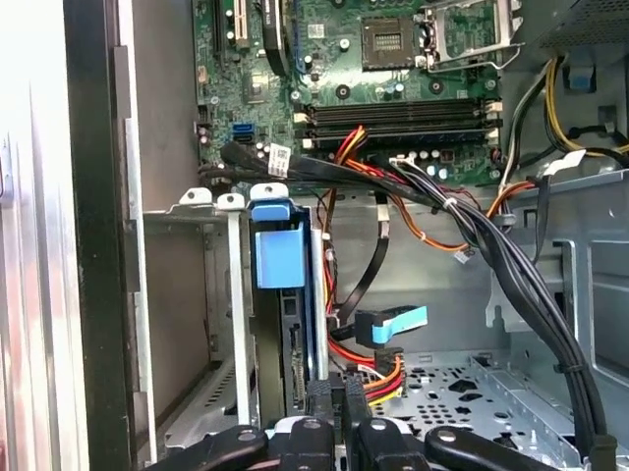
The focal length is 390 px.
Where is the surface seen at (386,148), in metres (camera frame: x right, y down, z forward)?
(0.059, -0.073, 0.312)

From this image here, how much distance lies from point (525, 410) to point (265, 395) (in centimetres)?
15.5

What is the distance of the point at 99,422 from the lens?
0.165 m

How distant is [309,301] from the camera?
0.616 feet

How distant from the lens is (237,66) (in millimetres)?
319

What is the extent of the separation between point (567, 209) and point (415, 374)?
0.540ft

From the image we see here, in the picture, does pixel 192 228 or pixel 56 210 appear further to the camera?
pixel 56 210

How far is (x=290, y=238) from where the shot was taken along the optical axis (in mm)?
179

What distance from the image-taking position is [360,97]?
0.315m

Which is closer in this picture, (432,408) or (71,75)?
(71,75)

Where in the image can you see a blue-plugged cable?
[393, 324]

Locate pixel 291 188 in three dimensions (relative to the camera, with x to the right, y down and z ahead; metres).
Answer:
(-0.014, -0.034, 0.260)

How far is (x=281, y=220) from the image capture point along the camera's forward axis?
0.184m

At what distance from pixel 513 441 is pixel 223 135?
28.8 centimetres

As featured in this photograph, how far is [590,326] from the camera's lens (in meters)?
0.214

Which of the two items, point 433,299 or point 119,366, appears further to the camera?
point 433,299

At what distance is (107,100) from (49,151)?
0.232m

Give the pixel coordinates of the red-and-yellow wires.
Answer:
[384,382]

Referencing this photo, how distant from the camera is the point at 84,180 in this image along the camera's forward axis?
0.537 feet
